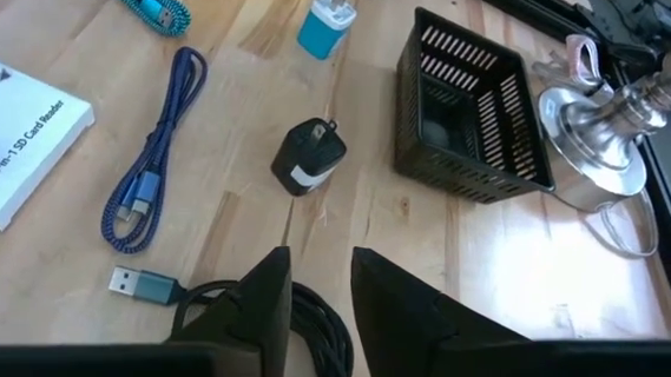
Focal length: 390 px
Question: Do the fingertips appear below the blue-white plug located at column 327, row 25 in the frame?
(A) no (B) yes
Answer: B

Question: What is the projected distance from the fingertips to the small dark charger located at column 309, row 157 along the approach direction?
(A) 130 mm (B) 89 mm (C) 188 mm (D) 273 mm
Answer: A

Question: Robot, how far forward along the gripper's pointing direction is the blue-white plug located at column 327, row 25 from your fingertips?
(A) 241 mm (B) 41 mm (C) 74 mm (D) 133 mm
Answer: A

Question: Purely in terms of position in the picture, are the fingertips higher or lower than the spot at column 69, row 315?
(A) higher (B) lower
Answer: A

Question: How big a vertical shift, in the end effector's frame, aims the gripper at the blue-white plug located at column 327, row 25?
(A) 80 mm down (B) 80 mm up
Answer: B

